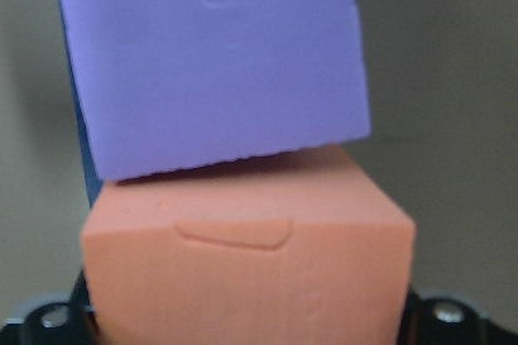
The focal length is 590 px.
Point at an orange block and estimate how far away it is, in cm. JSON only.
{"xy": [249, 292], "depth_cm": 10.4}
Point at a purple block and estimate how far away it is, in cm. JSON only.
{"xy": [211, 1], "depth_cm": 11.7}
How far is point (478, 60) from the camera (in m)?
0.180
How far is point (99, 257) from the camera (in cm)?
10.4
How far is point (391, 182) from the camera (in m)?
0.188
